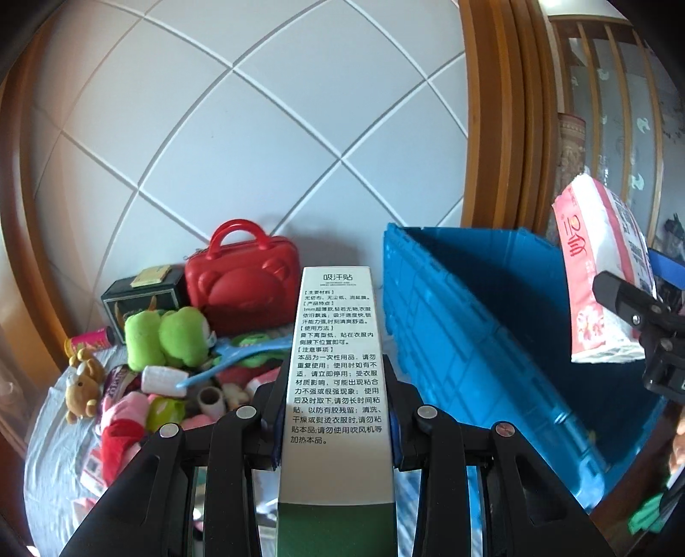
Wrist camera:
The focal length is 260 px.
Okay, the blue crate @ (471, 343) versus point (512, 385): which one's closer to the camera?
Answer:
That's point (512, 385).
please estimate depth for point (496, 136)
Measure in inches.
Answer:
I'd say 25.4 in.
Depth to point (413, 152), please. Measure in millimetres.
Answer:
Depth: 725 mm.
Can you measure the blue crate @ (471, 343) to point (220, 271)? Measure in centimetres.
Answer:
The distance is about 53.5 cm.
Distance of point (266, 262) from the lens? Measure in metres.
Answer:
The depth is 0.603 m.
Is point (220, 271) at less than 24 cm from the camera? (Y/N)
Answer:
N
